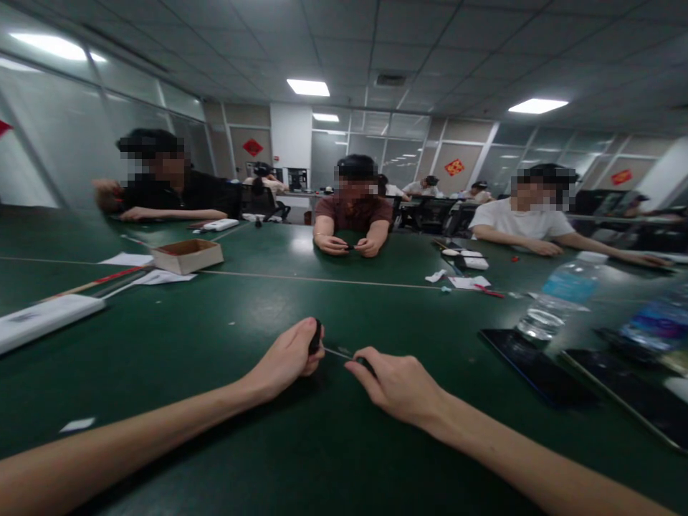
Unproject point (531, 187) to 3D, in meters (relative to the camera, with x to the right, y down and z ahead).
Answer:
(0.954, -0.479, 1.110)

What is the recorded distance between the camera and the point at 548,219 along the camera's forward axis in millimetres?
1207

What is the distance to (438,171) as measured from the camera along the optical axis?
5472mm

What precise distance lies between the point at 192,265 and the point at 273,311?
28.6 centimetres

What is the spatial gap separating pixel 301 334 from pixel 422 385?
0.16m

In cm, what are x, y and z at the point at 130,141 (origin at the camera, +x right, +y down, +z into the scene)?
(-105.2, -76.5, 112.3)

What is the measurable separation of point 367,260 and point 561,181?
121.7 centimetres

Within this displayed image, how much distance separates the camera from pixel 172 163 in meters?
1.16

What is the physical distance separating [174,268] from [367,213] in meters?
0.83

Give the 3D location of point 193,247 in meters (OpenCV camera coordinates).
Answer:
(-0.432, -0.042, 0.650)

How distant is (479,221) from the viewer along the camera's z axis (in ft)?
4.11

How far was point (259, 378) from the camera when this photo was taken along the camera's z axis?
0.796ft

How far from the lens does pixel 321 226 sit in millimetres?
949

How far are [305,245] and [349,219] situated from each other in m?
0.41

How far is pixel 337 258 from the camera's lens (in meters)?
0.75

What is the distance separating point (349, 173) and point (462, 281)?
2.508 ft

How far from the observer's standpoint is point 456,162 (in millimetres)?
5227

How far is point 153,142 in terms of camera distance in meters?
1.13
